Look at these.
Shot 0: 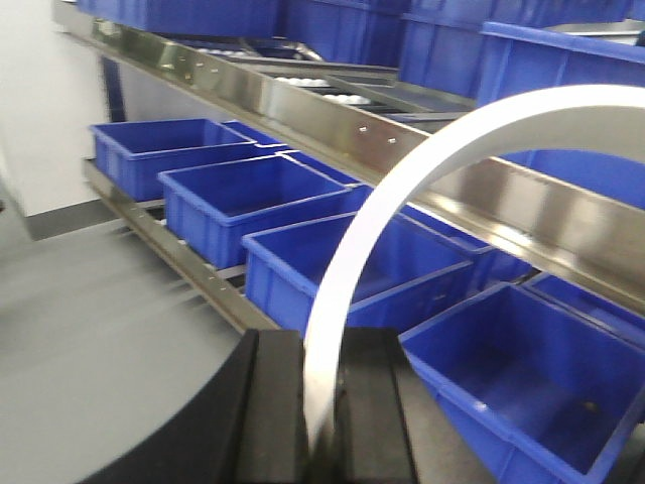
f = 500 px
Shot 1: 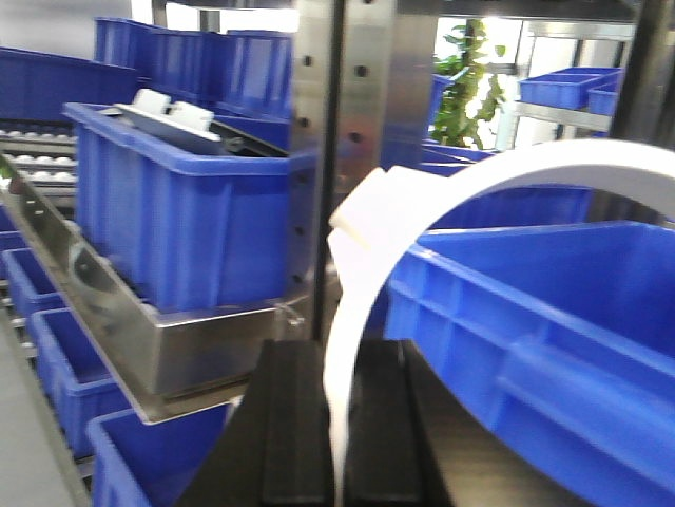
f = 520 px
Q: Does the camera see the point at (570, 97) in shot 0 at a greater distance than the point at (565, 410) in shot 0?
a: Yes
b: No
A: b
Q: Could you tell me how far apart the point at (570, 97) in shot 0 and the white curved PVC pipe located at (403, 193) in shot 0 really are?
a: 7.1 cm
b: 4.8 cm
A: b
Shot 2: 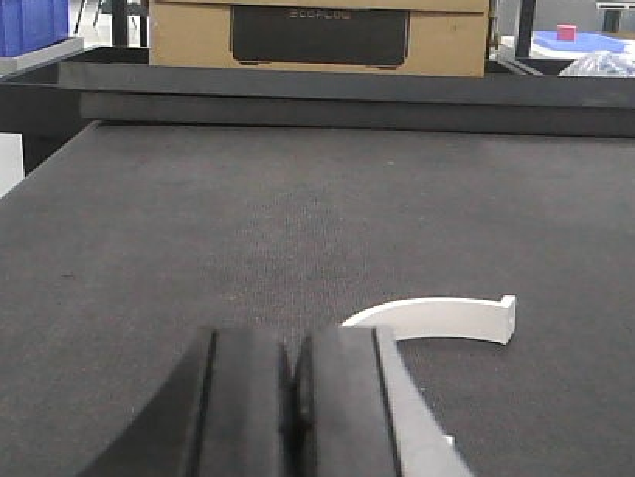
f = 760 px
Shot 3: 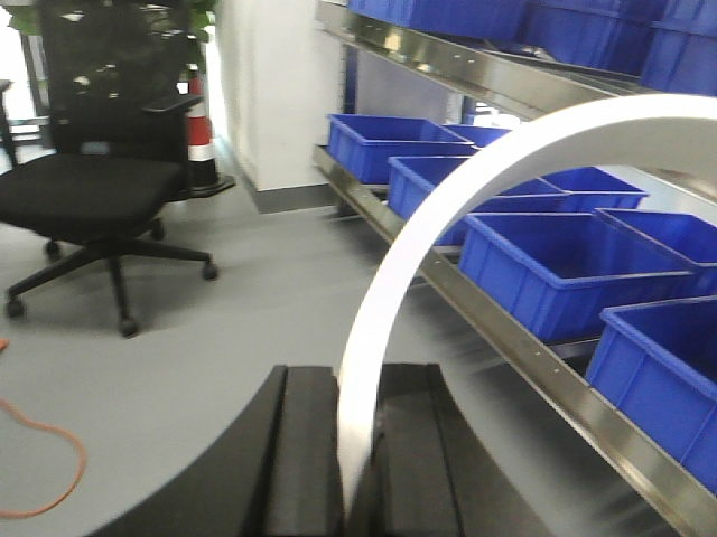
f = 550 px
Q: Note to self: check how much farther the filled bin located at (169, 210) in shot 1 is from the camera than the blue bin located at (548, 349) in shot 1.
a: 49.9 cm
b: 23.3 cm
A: b
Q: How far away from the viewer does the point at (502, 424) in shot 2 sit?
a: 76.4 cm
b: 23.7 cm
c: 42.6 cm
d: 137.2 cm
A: c
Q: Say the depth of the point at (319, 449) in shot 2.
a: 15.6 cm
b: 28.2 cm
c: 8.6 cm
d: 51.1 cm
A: c
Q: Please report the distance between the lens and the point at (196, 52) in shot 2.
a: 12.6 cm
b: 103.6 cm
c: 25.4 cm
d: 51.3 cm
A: b
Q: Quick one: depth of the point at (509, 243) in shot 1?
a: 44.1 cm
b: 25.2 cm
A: a
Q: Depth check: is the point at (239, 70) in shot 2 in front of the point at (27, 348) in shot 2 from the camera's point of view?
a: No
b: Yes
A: a
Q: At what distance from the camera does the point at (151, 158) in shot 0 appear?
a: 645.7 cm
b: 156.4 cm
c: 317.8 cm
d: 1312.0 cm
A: b
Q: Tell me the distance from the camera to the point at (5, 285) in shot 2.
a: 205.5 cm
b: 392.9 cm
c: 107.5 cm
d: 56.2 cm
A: d
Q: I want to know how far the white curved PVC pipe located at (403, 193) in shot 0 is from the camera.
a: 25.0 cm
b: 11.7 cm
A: b
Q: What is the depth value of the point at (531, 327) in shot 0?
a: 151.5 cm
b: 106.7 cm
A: b
